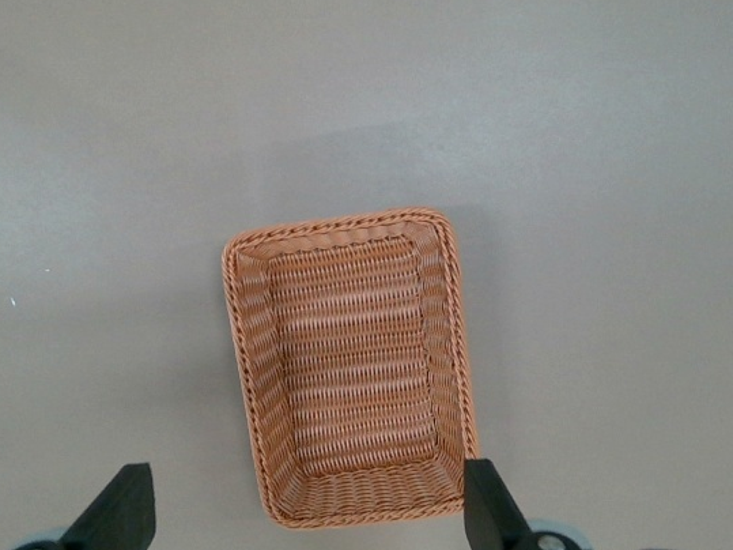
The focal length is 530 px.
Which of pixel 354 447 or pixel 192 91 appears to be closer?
pixel 192 91

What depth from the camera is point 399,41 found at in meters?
0.57

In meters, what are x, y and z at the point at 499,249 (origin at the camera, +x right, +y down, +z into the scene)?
(0.150, -0.028, 0.601)

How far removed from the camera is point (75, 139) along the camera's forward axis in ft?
1.95

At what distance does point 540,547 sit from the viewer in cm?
10.4

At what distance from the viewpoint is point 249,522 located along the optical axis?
2.140 ft

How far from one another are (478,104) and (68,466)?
664mm

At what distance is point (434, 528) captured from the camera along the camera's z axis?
0.65 m

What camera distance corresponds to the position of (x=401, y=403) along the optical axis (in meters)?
0.63

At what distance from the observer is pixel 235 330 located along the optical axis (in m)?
0.57

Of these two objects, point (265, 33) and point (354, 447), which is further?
point (354, 447)

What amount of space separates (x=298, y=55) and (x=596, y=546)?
0.68 m

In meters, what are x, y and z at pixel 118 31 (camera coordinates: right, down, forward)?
(-0.278, -0.273, 0.577)

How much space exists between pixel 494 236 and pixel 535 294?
0.08 metres

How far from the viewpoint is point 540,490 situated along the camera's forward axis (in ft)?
2.10

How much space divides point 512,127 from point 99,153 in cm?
46.8

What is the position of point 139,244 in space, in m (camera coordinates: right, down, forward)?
(-0.268, -0.036, 0.609)

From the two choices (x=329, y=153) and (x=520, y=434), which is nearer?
(x=329, y=153)

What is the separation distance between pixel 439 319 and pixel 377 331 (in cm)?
7.8

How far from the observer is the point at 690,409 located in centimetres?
62.1

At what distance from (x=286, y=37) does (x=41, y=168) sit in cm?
32.4
